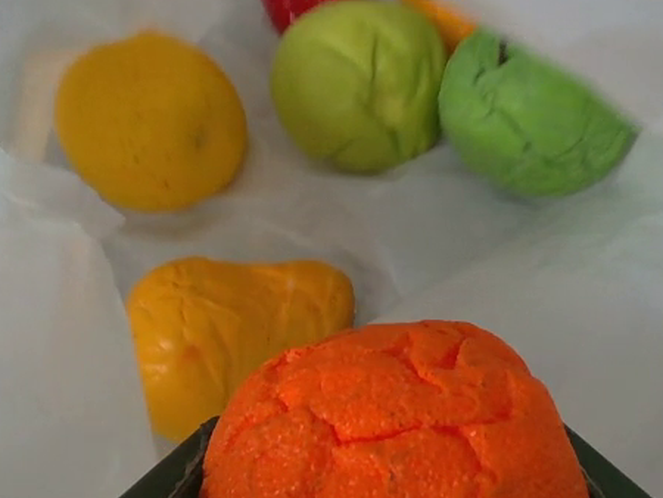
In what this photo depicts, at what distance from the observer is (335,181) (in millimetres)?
266

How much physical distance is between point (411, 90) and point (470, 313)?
0.301 ft

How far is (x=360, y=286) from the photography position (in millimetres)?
238

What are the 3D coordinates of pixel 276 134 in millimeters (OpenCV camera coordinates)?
(-27, -57, 290)

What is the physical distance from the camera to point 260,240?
26.6 centimetres

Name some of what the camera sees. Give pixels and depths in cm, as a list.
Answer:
- rough orange fruit (397, 458): 6.5 cm

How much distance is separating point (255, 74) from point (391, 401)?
10.76 inches

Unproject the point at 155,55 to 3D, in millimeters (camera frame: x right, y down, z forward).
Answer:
(-73, -81, 244)

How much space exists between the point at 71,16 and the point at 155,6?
6.1 cm

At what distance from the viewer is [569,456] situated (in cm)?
7.2

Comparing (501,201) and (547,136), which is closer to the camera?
(547,136)

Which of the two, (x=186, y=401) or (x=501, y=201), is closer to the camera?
(x=186, y=401)

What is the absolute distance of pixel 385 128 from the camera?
235mm

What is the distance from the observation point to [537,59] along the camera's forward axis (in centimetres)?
18.7

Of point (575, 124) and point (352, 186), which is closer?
point (575, 124)

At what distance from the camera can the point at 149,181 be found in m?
0.241

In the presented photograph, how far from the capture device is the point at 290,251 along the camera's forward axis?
258 mm

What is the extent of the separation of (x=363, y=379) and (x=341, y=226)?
0.181 m
